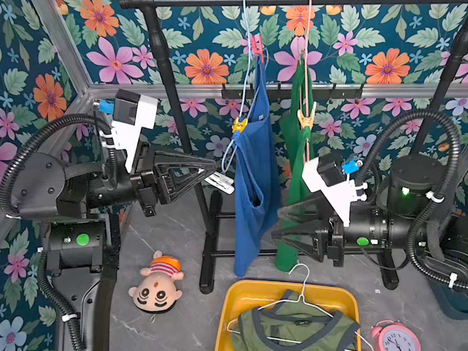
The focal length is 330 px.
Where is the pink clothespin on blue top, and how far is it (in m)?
(257, 40), 0.856 m
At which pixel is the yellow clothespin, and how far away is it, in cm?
(238, 125), 58.8 cm
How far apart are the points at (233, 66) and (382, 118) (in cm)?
48.5
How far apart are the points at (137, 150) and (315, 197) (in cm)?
25.2
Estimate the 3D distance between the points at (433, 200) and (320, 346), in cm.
53.7
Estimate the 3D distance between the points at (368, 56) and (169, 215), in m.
0.795
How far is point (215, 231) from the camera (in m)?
1.073
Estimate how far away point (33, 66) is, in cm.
76.5
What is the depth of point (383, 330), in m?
0.863
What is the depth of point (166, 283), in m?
0.909
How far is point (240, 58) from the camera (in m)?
0.887
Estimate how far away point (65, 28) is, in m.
0.831
